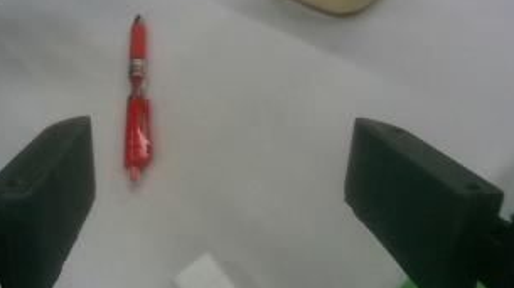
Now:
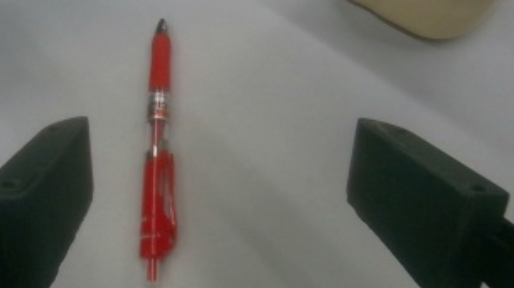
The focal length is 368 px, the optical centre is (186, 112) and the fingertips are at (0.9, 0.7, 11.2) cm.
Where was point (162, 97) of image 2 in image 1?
[139, 62]
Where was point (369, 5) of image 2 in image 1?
out of view
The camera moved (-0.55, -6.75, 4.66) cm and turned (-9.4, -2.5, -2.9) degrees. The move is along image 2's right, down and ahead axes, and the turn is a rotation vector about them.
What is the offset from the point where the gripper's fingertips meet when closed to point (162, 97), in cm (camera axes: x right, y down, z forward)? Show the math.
Same point in image 1: (139, 62)
Lens distortion: small
Corrected for the turn = (139, 62) rotated by (9.4, 2.5, 2.9) degrees = (158, -3)
Parallax in y = -3 - 97 = -100 px
Pixels from centre = -3 - 112 = -115 px
Depth = (focal length · move down - pixels from centre · move ahead) / parallax = (368 · (-6.75) - (-115) · 4.66) / (-100) = (-2484 - (-535.9)) / (-100) = -1948.1 / (-100) = 19.5 cm
Right of the camera = (x - centre x) · depth / focal length = (162 - 186) · 19.5 / 368 = -1.3 cm
Down from the camera = (y - centre y) · depth / focal length = (97 - 112) · 19.5 / 368 = -0.8 cm
From the fingertips = (right, down, depth) - fingertips = (-1.3, -0.8, 19.5) - (0.9, 0.7, 11.2) = (-2.2, -1.5, 8.3) cm
Between the fingers? no
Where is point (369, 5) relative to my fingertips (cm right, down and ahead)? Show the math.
Same point in image 1: out of view, so can't triangulate
Depth by eye ≈ 21.2 cm
Right of the camera ≈ 10.7 cm
Down from the camera ≈ -6.2 cm
From the fingertips = (right, down, depth) - fingertips = (10.7, -6.2, 21.2) - (0.9, 0.7, 11.2) = (9.8, -6.9, 10.0) cm
Between the fingers? no
